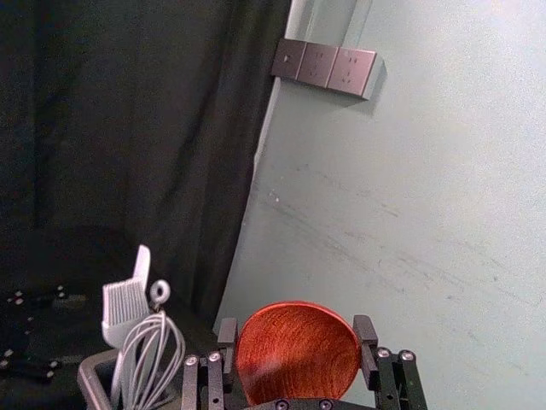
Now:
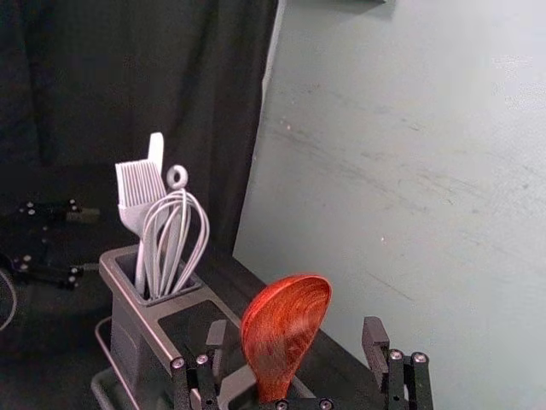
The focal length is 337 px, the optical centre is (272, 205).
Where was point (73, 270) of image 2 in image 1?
[53, 364]
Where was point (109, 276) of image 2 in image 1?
[86, 387]
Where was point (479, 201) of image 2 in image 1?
[453, 288]
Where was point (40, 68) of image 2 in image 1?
[46, 143]
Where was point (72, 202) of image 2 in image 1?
[59, 288]
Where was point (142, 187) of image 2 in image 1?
[126, 306]
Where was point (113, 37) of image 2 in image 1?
[117, 116]
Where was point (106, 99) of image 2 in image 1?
[105, 169]
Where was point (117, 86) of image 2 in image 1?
[117, 158]
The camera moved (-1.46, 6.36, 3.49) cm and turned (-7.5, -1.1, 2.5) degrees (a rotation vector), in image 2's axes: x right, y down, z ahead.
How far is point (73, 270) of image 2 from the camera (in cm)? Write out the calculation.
Same point in image 1: (53, 364)
Lens distortion: small
With the camera's turn undone = (53, 364) rotated by (7.5, 1.1, -2.5) degrees = (79, 320)
Shift in y = 320 - 270 = 50 px
Pixels from centre = 320 - 205 = 115 px
Depth = (focal length · move down - pixels from centre · move ahead) / shift = (337 · 6.36 - 115 · 3.49) / 50 = (2143.32 - 401.35) / 50 = 1741.97 / 50 = 34.8 cm
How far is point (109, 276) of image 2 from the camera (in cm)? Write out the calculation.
Same point in image 1: (86, 387)
Lens distortion: small
With the camera's turn undone = (86, 387) rotated by (7.5, 1.1, -2.5) degrees = (112, 339)
Shift in y = 339 - 276 = 63 px
Pixels from centre = 339 - 205 = 134 px
Depth = (focal length · move down - pixels from centre · move ahead) / shift = (337 · 6.36 - 134 · 3.49) / 63 = (2143.32 - 467.66) / 63 = 1675.66 / 63 = 26.6 cm
